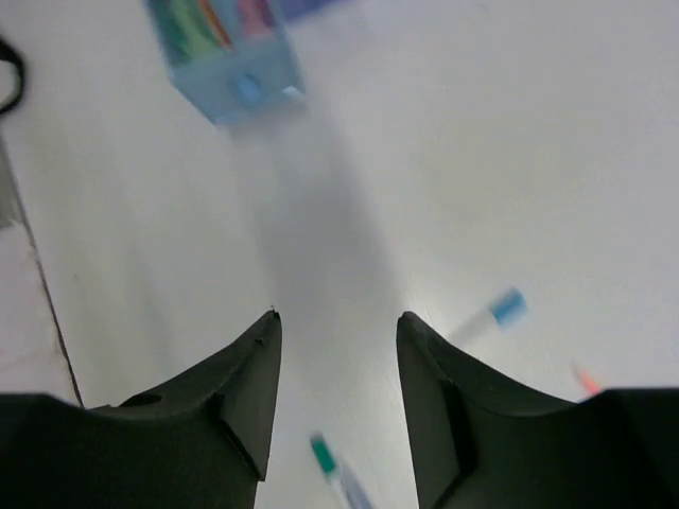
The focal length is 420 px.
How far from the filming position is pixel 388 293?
369 millimetres

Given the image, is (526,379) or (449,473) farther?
(526,379)

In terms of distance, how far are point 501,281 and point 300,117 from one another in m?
0.235

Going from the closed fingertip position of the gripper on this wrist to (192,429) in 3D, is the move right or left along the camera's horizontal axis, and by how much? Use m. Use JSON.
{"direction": "left", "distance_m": 0.019}

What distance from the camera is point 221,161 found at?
390mm

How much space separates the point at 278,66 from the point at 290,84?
0.028 m

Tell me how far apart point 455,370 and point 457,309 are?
283 mm

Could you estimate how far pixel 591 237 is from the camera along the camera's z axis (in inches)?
14.21

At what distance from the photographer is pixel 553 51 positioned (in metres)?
0.377

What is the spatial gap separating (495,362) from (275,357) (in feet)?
0.908

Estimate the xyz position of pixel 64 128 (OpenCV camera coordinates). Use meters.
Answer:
(-0.277, -0.128, 0.404)

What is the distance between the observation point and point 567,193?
366 mm

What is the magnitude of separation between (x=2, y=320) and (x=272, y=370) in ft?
1.298

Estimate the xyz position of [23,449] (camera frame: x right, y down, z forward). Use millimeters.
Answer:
(-26, 15, 33)

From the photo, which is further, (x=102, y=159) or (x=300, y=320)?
(x=102, y=159)

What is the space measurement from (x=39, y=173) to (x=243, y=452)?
1.436 feet

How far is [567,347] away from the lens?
0.354 meters

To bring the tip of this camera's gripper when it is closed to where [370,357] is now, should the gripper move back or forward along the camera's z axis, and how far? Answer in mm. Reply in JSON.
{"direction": "forward", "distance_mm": 216}

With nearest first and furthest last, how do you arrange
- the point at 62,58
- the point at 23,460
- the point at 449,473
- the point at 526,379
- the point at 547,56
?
the point at 23,460, the point at 449,473, the point at 526,379, the point at 547,56, the point at 62,58

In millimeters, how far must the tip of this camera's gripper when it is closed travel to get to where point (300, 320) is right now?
229

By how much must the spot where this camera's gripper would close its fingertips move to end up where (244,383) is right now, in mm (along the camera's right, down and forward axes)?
(-19, 5, -59)

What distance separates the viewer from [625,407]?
35mm

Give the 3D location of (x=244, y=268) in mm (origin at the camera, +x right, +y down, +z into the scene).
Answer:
(-93, 8, 380)

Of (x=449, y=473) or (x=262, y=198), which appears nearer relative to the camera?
(x=449, y=473)

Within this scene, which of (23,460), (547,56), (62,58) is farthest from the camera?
(62,58)

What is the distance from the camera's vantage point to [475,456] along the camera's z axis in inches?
2.48

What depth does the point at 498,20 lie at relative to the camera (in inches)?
15.09
